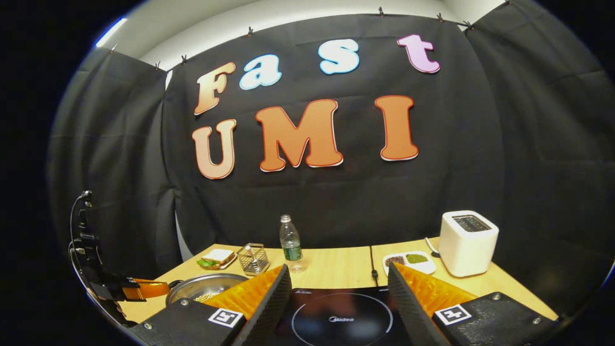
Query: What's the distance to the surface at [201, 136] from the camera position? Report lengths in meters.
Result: 0.898
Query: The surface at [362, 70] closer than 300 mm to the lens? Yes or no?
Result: No
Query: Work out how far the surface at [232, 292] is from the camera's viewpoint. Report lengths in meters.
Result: 0.097
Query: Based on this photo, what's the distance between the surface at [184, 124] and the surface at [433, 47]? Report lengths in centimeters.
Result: 137.8
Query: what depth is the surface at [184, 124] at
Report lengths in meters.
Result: 0.924
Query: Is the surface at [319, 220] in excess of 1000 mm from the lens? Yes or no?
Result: No
